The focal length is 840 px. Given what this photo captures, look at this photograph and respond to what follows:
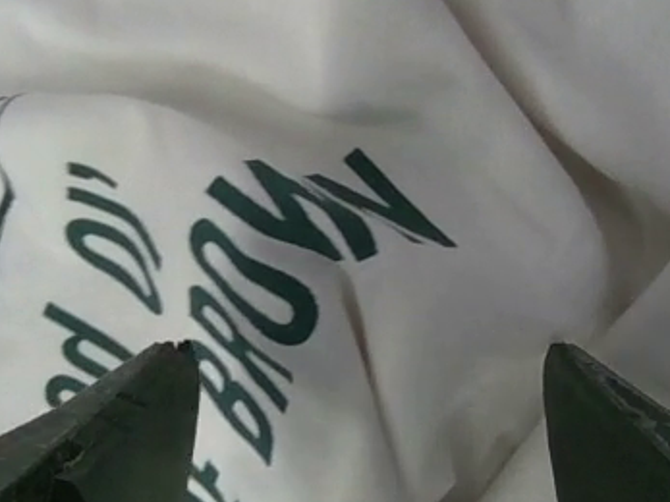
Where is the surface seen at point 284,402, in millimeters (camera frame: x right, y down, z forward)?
(-10, 30, 166)

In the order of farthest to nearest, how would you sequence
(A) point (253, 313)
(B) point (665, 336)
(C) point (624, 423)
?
(A) point (253, 313), (B) point (665, 336), (C) point (624, 423)

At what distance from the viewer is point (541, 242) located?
0.508 feet

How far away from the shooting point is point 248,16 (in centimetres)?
16.7

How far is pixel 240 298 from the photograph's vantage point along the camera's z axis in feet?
0.548

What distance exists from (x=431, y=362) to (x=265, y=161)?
0.165 ft

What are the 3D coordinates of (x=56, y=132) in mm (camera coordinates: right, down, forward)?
(-57, -24, 175)

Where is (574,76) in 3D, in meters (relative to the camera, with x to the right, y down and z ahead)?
(0.045, -0.033, 0.154)

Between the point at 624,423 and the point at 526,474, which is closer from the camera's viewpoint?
the point at 624,423

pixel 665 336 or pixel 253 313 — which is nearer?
pixel 665 336

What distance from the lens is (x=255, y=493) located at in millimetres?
169

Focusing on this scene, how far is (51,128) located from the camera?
17.5cm

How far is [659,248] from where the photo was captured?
0.156 meters

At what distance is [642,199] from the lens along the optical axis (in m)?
0.155

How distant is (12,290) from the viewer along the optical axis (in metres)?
0.200

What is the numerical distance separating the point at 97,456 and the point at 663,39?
0.120 metres

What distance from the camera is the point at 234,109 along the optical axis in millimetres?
168

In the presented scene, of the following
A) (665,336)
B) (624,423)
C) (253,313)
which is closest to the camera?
(624,423)

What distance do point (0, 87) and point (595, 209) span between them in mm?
129

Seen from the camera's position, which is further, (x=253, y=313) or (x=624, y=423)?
(x=253, y=313)

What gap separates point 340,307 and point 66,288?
70 mm

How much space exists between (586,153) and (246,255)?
69 mm

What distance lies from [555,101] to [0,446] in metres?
0.111
